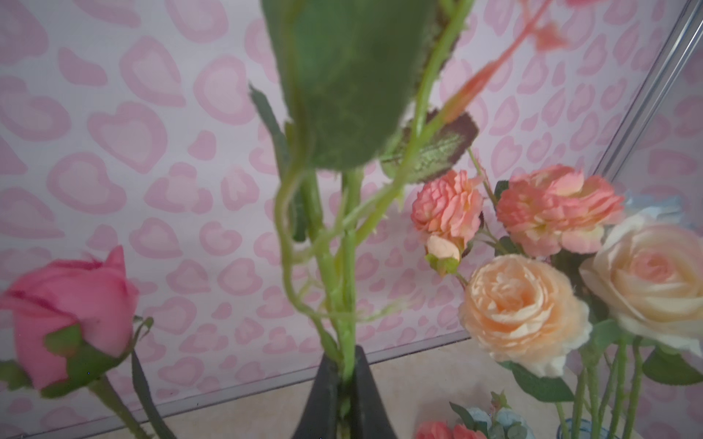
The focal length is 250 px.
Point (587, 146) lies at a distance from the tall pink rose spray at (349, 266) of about 72.0 cm.
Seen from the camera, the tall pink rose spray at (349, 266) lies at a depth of 8.2 cm.
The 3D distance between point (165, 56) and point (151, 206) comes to 17.3 cm.
